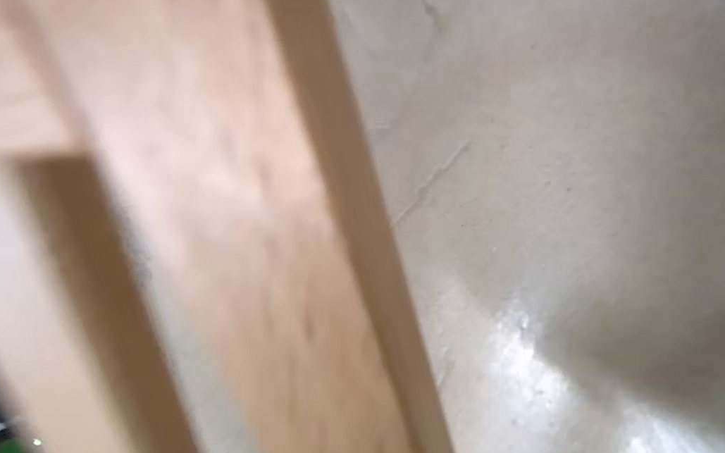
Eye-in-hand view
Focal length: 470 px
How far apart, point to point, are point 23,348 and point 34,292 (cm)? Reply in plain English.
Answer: As the crow flies, point 23,348 to point 34,292 is 1.0 centimetres.
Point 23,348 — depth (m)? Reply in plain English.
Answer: Point 23,348 has a depth from the camera of 0.077 metres.
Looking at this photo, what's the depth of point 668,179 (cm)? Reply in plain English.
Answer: The camera is separated from point 668,179 by 9.5 centimetres.
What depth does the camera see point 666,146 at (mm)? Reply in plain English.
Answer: Relative to the camera, point 666,146 sits at a depth of 95 millimetres.
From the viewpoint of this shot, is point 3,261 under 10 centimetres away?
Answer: Yes.
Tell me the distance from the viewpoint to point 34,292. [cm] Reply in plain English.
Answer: The distance between the lens and point 34,292 is 7.3 centimetres.
